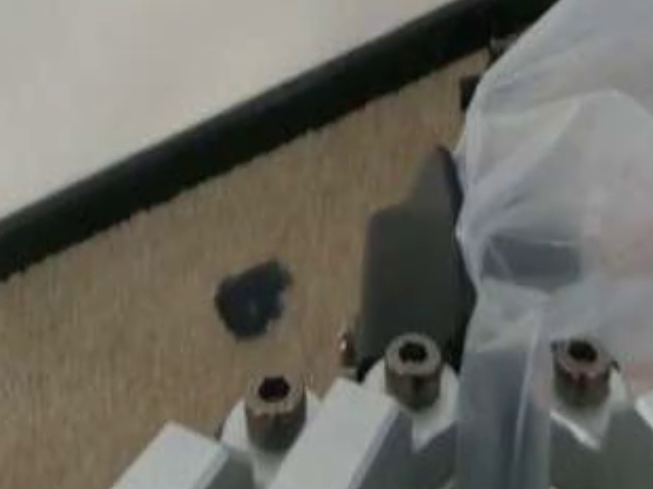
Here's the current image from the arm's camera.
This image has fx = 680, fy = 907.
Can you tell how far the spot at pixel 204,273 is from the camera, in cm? Looks like 58.2 cm.
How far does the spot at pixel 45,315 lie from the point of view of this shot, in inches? I'd say 23.8 in.
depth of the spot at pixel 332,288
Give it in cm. 54.8 cm.
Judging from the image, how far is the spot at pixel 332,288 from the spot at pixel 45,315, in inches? Somewhere around 9.9 in.
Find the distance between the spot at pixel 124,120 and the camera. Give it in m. Its depth is about 0.558 m.
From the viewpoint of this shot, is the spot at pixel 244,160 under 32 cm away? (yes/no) No
